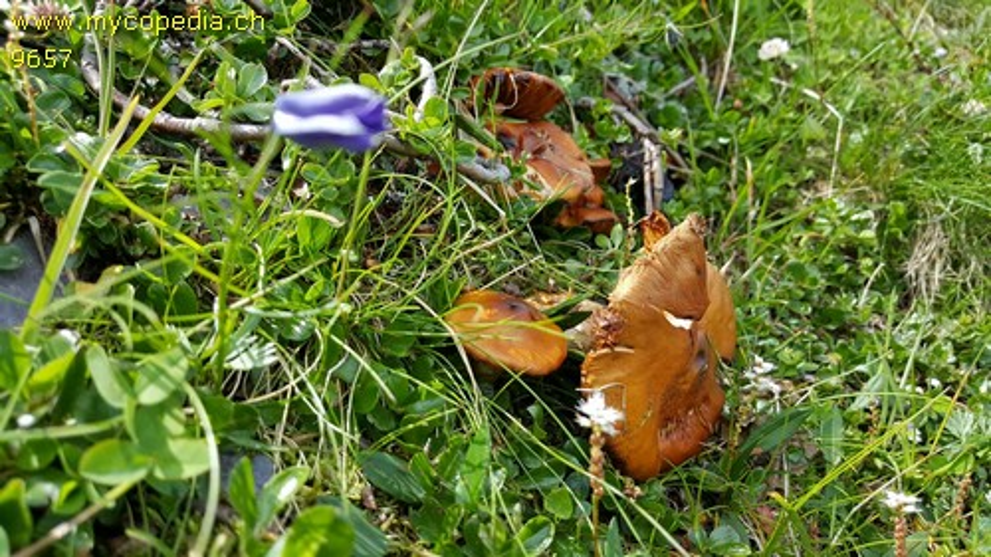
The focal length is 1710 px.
End to end, the mushroom seen at (660,351) spans about 79 mm.
The overall length of the blue flower seen at (331,117) works out to 27 mm.
The real-world width of the blue flower seen at (331,117) is close to 14 mm.
From the lens, the mushroom seen at (660,351) is about 508 mm away.
From the camera's viewpoint, the closer of the green leaf seen at (476,466) and the blue flower seen at (331,117) is the blue flower.
